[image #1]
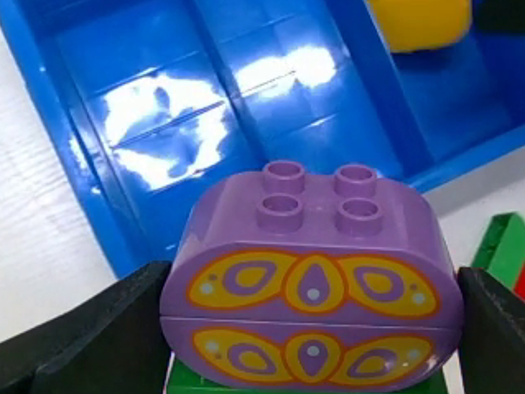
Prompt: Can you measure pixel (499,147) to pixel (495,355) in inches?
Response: Approximately 9.6 inches.

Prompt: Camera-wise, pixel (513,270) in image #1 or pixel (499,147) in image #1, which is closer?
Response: Pixel (499,147) in image #1.

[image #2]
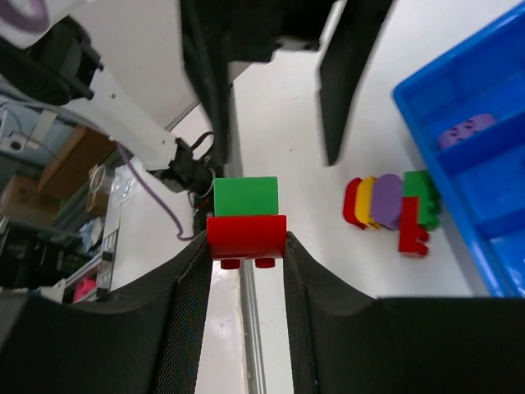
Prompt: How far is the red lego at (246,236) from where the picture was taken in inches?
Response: Approximately 4.9 inches.

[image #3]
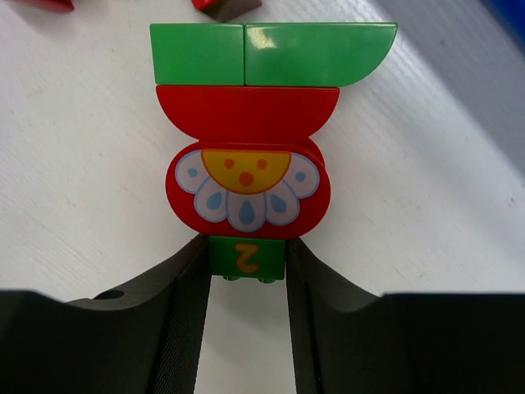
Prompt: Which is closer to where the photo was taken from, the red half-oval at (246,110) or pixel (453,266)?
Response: The red half-oval at (246,110).

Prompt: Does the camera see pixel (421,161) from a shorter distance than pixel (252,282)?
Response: Yes.

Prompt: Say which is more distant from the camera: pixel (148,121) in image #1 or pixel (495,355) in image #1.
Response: Pixel (148,121) in image #1.

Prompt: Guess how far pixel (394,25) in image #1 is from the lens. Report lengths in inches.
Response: Approximately 14.8 inches.

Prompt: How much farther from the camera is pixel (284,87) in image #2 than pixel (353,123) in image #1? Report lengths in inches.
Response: 9.6 inches.

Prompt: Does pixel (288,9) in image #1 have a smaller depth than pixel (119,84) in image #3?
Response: No.

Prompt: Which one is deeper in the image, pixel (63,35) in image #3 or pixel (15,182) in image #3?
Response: Pixel (15,182) in image #3.

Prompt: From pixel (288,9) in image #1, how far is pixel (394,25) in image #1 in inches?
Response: Approximately 2.8 inches.

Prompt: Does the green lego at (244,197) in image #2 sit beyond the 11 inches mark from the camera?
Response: No.

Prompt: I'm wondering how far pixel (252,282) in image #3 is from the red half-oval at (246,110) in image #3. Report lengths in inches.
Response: Approximately 3.9 inches.

